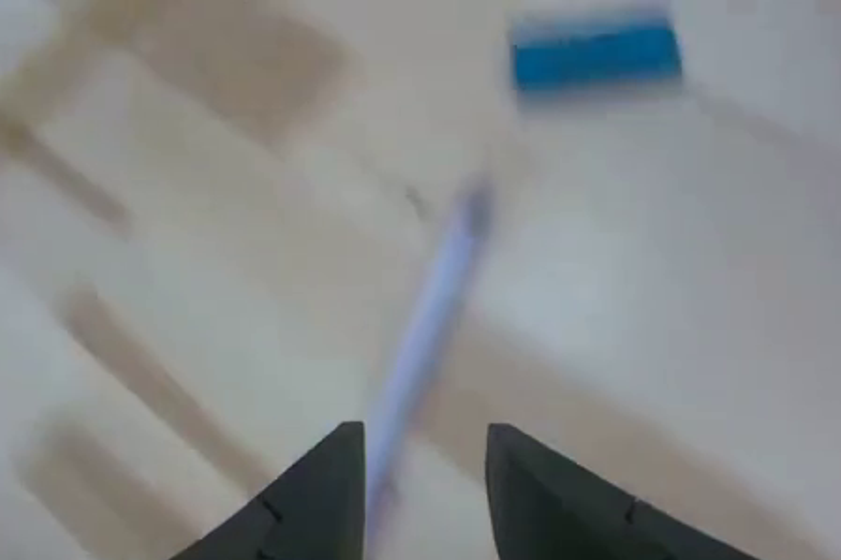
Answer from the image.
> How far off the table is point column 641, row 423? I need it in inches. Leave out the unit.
0
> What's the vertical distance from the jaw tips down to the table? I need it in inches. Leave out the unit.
2
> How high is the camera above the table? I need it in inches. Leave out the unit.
7
